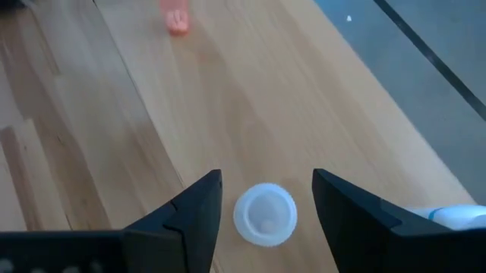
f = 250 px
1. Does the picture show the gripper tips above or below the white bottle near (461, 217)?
above
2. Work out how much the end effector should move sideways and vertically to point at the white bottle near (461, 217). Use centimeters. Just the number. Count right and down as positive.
9.7, 2.5
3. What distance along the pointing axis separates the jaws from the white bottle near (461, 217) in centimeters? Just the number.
0.6
